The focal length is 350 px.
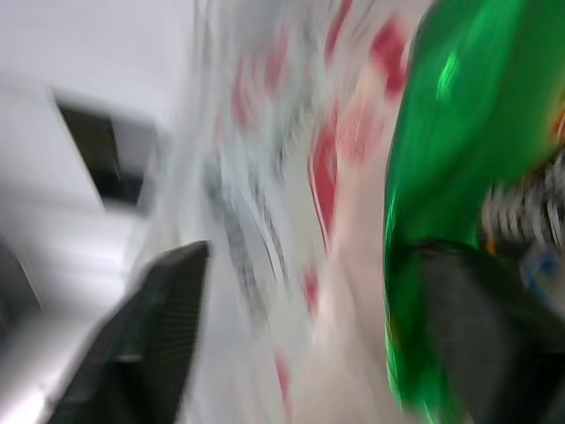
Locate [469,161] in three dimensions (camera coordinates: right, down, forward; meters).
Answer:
(0.050, -0.013, 0.091)

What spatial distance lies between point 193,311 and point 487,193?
8.4 cm

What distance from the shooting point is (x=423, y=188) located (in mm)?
94

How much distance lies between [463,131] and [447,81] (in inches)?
0.52

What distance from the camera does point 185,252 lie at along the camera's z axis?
0.311 ft

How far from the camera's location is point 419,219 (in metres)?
0.096

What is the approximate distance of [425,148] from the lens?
0.302ft

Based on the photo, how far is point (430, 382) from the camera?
96 mm

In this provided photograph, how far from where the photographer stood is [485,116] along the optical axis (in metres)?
0.088

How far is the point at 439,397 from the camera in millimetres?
94

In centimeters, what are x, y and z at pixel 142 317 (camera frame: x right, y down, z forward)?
(-2.6, 2.1, 6.8)

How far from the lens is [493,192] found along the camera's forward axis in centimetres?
9.3

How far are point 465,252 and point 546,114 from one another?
0.041 metres

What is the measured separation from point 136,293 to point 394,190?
71 millimetres

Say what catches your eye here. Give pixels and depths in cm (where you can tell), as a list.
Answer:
- green packet (450, 132): 9.0 cm
- bag (266, 177)
